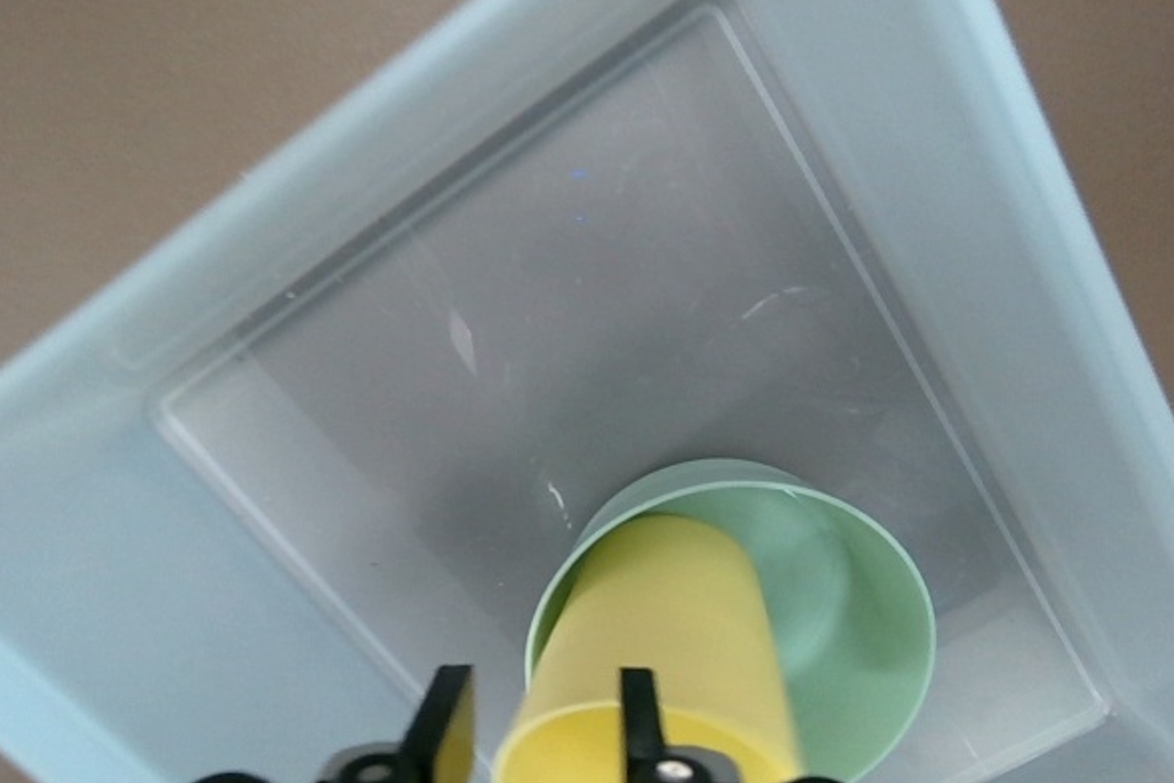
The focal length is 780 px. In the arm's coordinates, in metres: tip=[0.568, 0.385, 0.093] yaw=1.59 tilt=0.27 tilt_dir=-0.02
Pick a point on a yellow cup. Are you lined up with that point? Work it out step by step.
Yellow cup: at (663, 598)
Where the gripper would land: (557, 570)
Gap right in the picture ≈ 0.028 m
Gap up in the picture ≈ 0.001 m
Picture right, in the arm's axes = (cos(yaw), sin(yaw)) = (cos(1.59), sin(1.59)) = (-0.019, 1.000)
Picture up, in the arm's axes = (-sin(yaw), cos(yaw)) = (-1.000, -0.019)
Move = gap right · picture right + gap up · picture up = 0.028 · (-0.019, 1.000) + 0.001 · (-1.000, -0.019) = (-0.002, 0.028) m
Target = tip + move = (0.568, 0.385) + (-0.002, 0.028) = (0.566, 0.413) m
Distance to move = √((-0.002)² + 0.028²) = 0.028 m
Lined up (within 0.02 m)? 0.028 ≥ 0.02, so no
